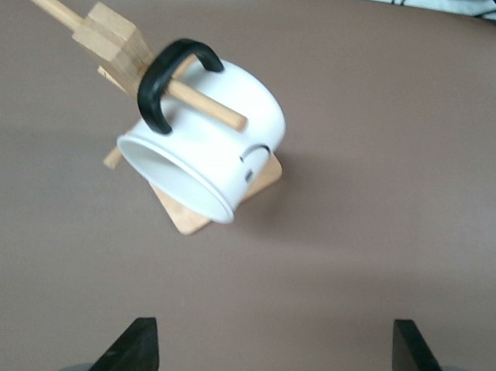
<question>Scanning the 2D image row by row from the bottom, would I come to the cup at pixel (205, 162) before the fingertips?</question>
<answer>no</answer>
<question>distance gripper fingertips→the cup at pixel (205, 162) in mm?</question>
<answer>130 millimeters</answer>
